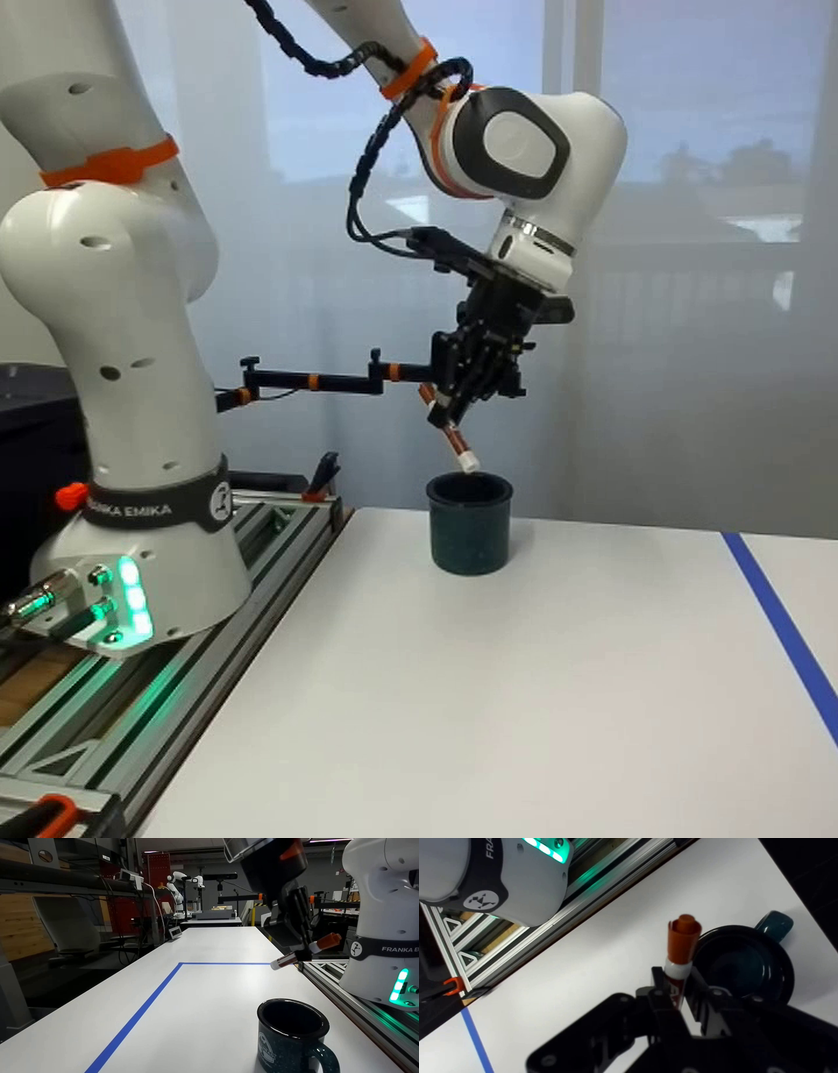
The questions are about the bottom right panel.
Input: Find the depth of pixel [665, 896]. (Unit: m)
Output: I'd say 0.354 m.
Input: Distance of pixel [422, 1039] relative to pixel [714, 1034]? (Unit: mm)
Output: Roughly 718 mm in a straight line.
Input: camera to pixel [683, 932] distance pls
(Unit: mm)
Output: I'd say 133 mm.
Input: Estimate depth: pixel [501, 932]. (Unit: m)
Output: Looks like 0.431 m.
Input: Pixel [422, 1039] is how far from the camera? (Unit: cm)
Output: It's 56.7 cm away.
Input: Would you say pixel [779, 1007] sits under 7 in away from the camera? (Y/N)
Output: Y
